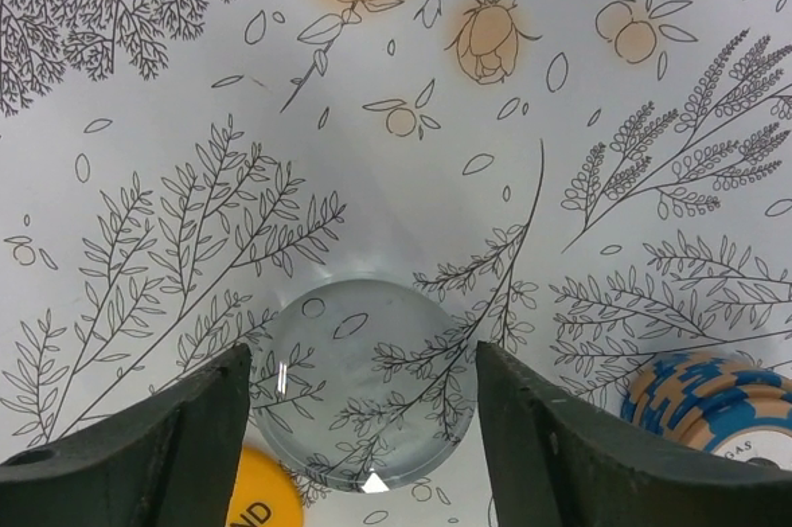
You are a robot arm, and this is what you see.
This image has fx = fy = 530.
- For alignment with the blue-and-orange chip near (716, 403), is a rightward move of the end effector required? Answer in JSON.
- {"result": true}
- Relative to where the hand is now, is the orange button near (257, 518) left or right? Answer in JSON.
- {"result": "left"}
